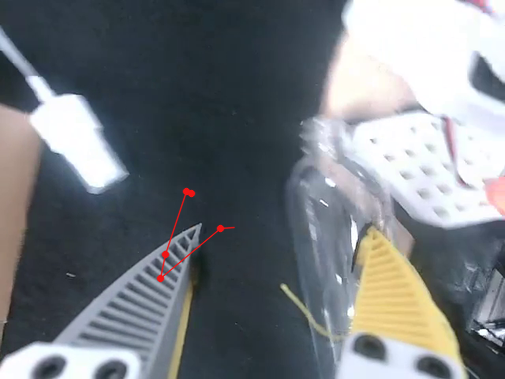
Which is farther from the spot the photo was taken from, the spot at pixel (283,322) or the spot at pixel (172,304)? the spot at pixel (283,322)
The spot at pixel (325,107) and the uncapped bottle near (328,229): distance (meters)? 0.061 meters
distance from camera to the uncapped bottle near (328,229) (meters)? 0.174 meters
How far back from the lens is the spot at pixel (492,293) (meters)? 0.184 meters
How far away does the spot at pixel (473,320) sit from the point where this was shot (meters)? 0.183 meters
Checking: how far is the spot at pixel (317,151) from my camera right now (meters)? 0.182 meters
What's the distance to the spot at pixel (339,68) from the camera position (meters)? 0.183 meters
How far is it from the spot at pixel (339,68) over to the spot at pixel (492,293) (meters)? 0.139 meters
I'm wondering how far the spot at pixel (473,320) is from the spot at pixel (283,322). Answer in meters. 0.097 meters
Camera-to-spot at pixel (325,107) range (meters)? 0.182 meters
